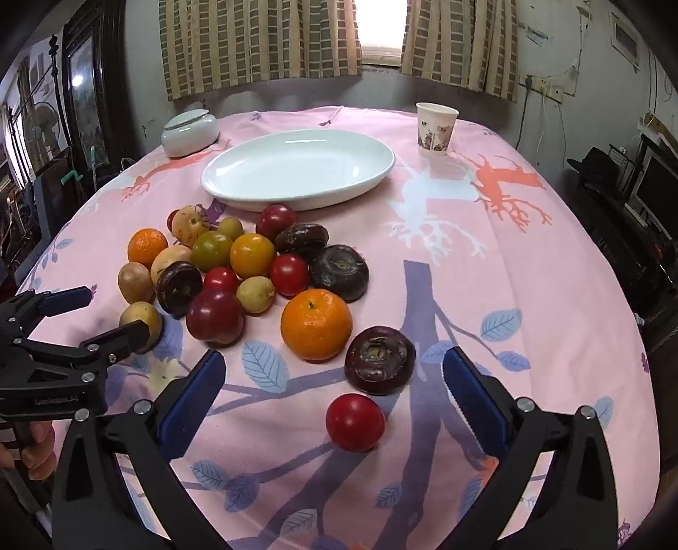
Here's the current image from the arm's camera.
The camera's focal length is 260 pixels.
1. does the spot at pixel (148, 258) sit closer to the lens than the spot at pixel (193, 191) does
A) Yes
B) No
A
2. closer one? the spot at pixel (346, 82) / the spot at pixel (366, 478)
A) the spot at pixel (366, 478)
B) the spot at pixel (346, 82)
A
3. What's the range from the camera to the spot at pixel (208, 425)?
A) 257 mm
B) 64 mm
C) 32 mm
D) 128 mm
D
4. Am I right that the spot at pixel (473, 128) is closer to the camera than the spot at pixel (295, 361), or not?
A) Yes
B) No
B
